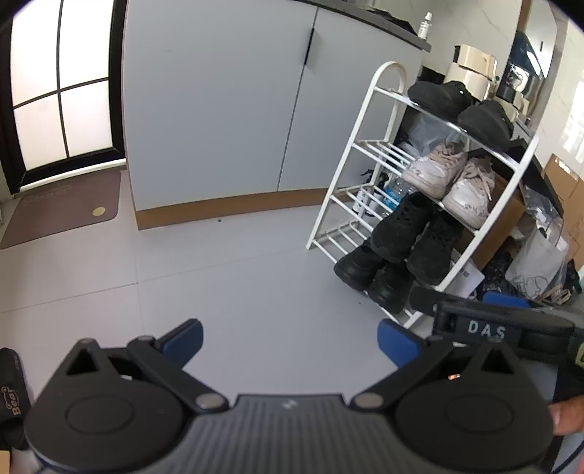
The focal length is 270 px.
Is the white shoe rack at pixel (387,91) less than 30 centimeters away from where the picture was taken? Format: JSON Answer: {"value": false}
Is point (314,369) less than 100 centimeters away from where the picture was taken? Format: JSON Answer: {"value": true}
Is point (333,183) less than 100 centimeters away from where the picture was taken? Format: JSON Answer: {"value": true}
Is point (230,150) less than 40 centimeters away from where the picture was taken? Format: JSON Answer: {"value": false}
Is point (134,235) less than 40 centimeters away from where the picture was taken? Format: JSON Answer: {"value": false}
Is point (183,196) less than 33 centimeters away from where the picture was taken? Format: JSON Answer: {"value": false}
